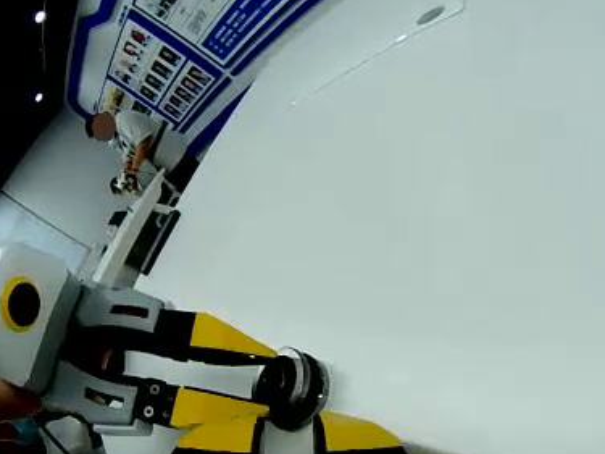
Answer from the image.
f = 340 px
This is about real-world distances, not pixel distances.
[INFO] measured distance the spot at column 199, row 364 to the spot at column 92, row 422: 14 centimeters
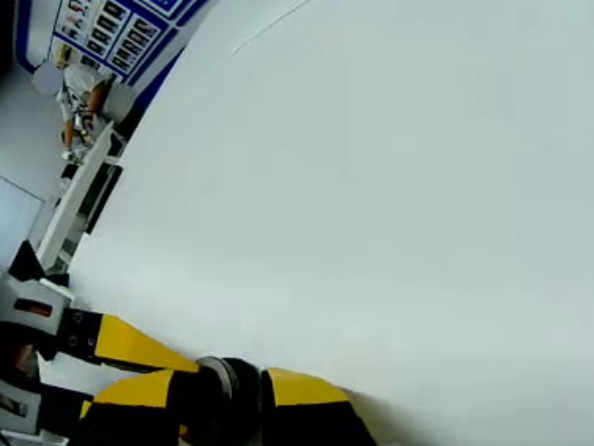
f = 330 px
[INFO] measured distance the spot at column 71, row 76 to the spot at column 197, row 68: 186 centimeters
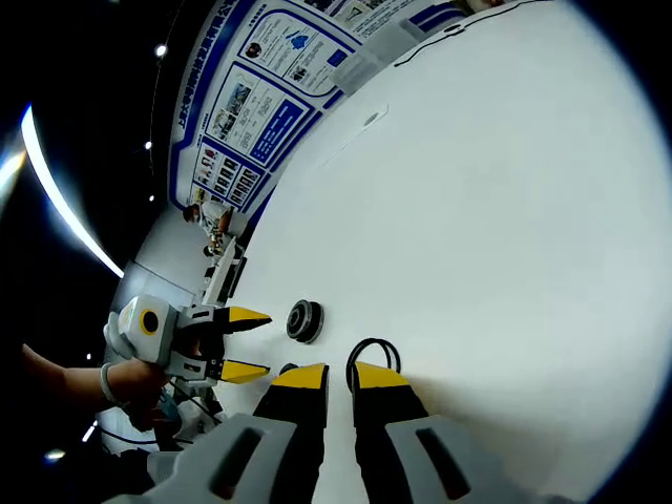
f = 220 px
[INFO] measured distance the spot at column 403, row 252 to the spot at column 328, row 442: 16 centimeters
